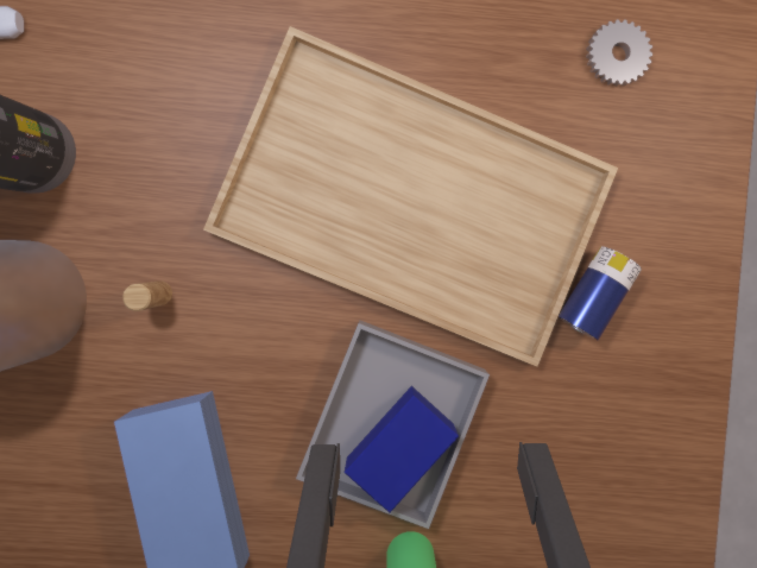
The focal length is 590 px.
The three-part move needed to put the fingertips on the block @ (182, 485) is 6 inches left, 7 inches down and 7 inches forward.
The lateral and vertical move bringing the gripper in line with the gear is 6 inches right and 4 inches up.
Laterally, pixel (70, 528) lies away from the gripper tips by 10 inches left.
